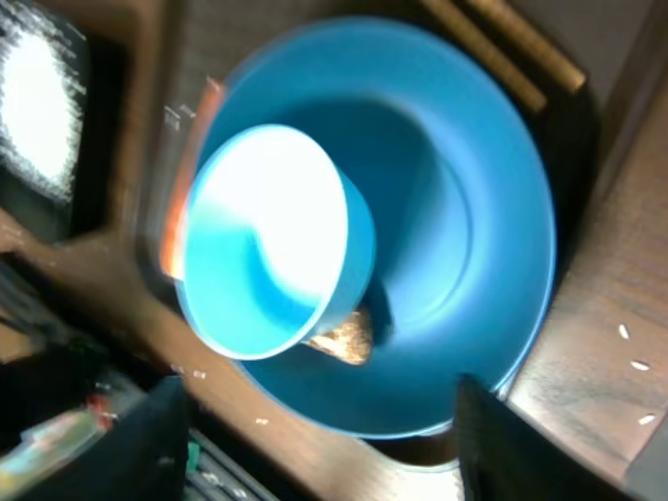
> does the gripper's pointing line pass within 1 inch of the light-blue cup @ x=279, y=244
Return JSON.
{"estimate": false}
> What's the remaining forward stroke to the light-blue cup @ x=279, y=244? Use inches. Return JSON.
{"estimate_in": 6.9}
